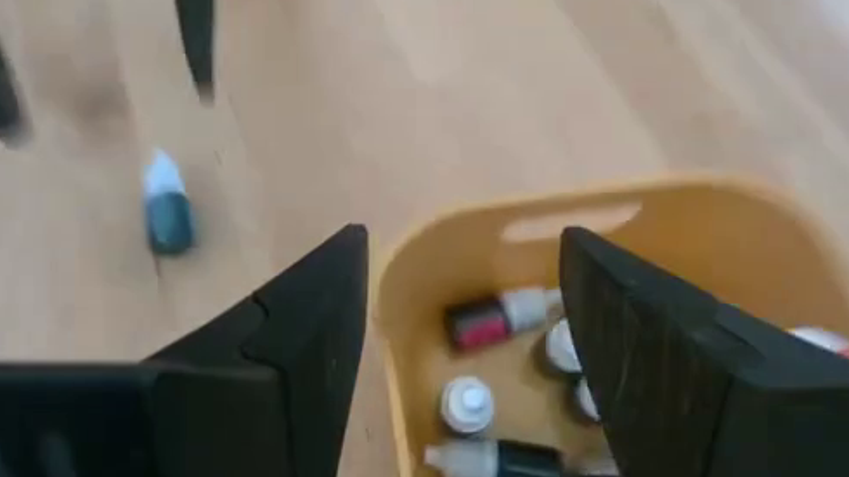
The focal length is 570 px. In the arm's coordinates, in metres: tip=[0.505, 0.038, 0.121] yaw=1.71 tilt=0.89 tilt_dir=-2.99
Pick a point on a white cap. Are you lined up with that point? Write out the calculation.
White cap: pixel (466, 396)
Where the gripper would land if lowered straight down: (438, 390)
Gap right in the image ≈ 0.008 m
Gap up in the image ≈ -0.008 m
Image right, in the arm's axes = (cos(yaw), sin(yaw)) = (cos(1.71), sin(1.71)) = (-0.139, 0.990)
Image up, in the arm's axes = (-sin(yaw), cos(yaw)) = (-0.990, -0.139)
Move = gap right × image right + gap up × image up = 0.008 × (-0.139, 0.990) + (-0.008) × (-0.990, -0.139) = (0.007, 0.009) m
Target = tip + move = (0.505, 0.038) + (0.007, 0.009) = (0.512, 0.047) m
Length of the move = √(0.007² + 0.009²) = 0.011 m
Lined up (within 0.02 m)? 0.011 < 0.02, so yes
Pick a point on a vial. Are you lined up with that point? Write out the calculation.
Vial: pixel (486, 320)
Where the gripper would land if lowered straight down: (438, 390)
Gap right in the image ≈ 0.018 m
Gap up in the image ≈ 0.023 m
Image right, in the arm's axes = (cos(yaw), sin(yaw)) = (cos(1.71), sin(1.71)) = (-0.139, 0.990)
Image up, in the arm's axes = (-sin(yaw), cos(yaw)) = (-0.990, -0.139)
Move = gap right × image right + gap up × image up = 0.018 × (-0.139, 0.990) + 0.023 × (-0.990, -0.139) = (-0.025, 0.015) m
Target = tip + move = (0.505, 0.038) + (-0.025, 0.015) = (0.480, 0.053) m
Length of the move = √((-0.025)² + 0.015²) = 0.029 m
Lined up (within 0.02 m)? 0.029 ≥ 0.02, so no
